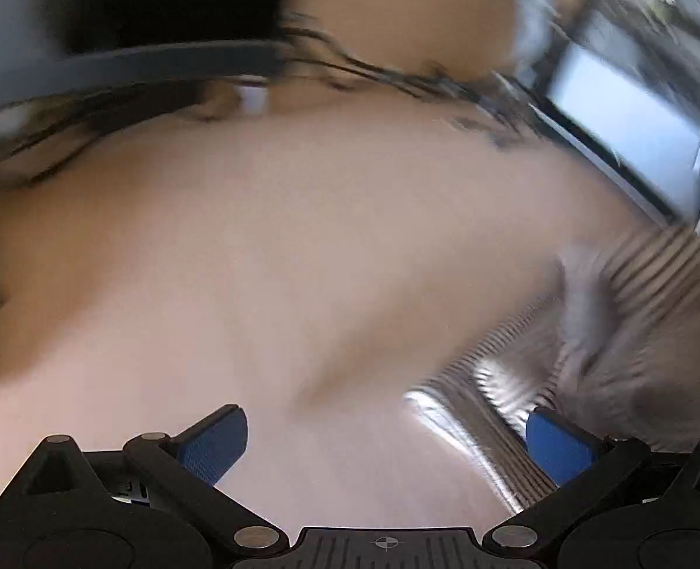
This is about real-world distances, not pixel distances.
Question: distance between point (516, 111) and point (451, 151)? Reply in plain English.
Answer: approx 18.8 centimeters

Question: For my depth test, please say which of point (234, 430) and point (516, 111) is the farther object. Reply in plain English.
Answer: Point (516, 111), by depth.

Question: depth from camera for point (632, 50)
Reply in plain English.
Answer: It's 34.2 centimeters away.

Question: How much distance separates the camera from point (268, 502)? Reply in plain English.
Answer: Estimated at 14.3 centimeters.

